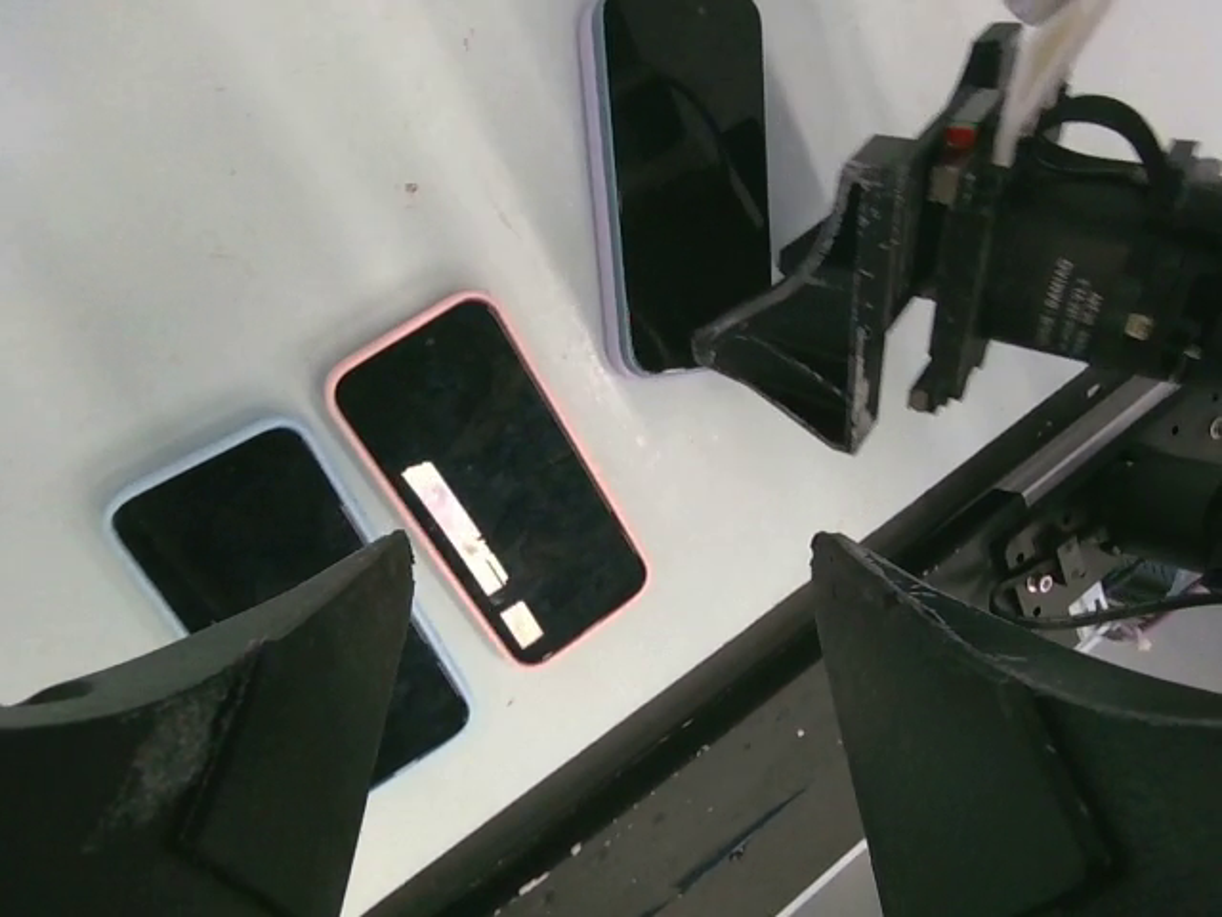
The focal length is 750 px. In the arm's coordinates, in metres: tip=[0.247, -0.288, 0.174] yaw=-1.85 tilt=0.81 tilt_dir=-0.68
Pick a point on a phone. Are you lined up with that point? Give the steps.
Phone: at (443, 405)
Spot straight below the gripper: (462, 456)
Error right in the image: about -0.006 m
Error up in the image: about 0.019 m
Image right, in the arm's axes = (cos(yaw), sin(yaw)) = (cos(-1.85), sin(-1.85)) = (-0.276, -0.961)
Image up, in the arm's axes = (-sin(yaw), cos(yaw)) = (0.961, -0.276)
Move = error right * image right + error up * image up = -0.006 * (-0.276, -0.961) + 0.019 * (0.961, -0.276) = (0.020, 0.001) m
New position = tip + move = (0.247, -0.288) + (0.020, 0.001) = (0.267, -0.287) m
Length of the move = sqrt(0.020^2 + 0.001^2) = 0.02002 m
Lined up (within 0.02 m)? 0.02002 >= 0.02, so no
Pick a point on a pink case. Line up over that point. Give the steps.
Pink case: at (447, 304)
Spot straight below the gripper: (462, 456)
Error right in the image: about -0.004 m
Error up in the image: about 0.057 m
Image right, in the arm's axes = (cos(yaw), sin(yaw)) = (cos(-1.85), sin(-1.85)) = (-0.276, -0.961)
Image up, in the arm's axes = (-sin(yaw), cos(yaw)) = (0.961, -0.276)
Move = error right * image right + error up * image up = -0.004 * (-0.276, -0.961) + 0.057 * (0.961, -0.276) = (0.056, -0.012) m
New position = tip + move = (0.247, -0.288) + (0.056, -0.012) = (0.303, -0.300) m
Length of the move = sqrt(0.056^2 + (-0.012)^2) = 0.057 m
Lined up before the move (within 0.02 m)? 0.057 >= 0.02, so no
